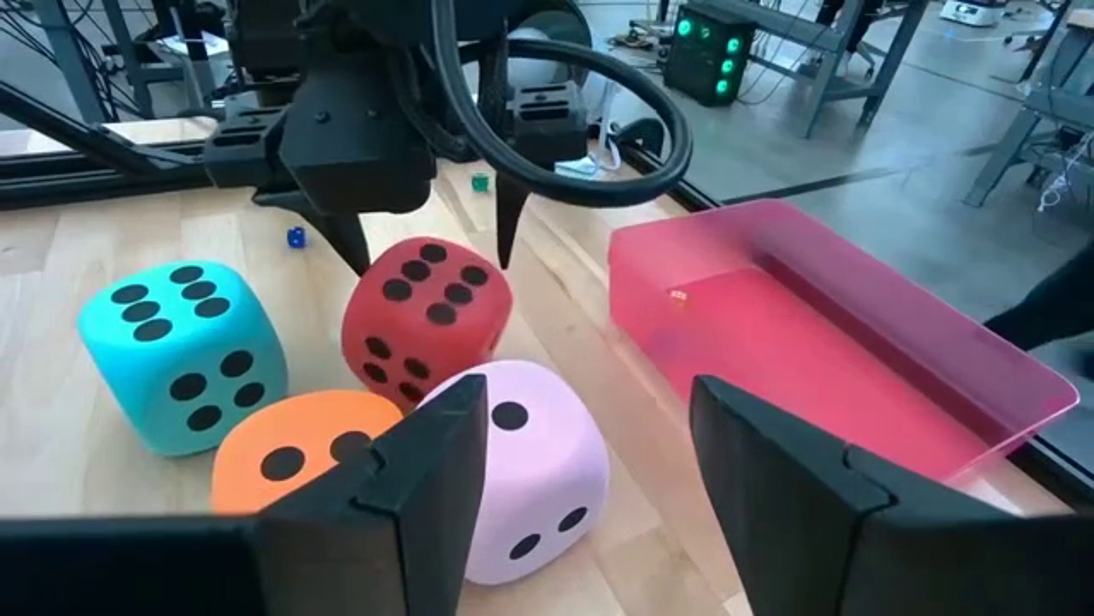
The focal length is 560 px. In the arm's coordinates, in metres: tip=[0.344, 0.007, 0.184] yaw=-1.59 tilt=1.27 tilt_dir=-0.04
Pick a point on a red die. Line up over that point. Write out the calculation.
Red die: at (428, 317)
Spot straight below the gripper: below the picture
Offset right in the picture ≈ -0.068 m
Offset up in the picture ≈ 0.163 m
Picture right, in the arm's axes = (cos(yaw), sin(yaw)) = (cos(-1.59), sin(-1.59)) = (-0.019, -1.000)
Picture up, in the arm's axes = (-sin(yaw), cos(yaw)) = (1.000, -0.019)
Move = offset right × picture right + offset up × picture up = -0.068 × (-0.019, -1.000) + 0.163 × (1.000, -0.019) = (0.164, 0.065) m
Goal = tip + move = (0.344, 0.007) + (0.164, 0.065) = (0.508, 0.072) m
Distance to move = √(0.164² + 0.065²) = 0.176 m
Lined up already (within 0.02 m)? 0.176 ≥ 0.02, so no
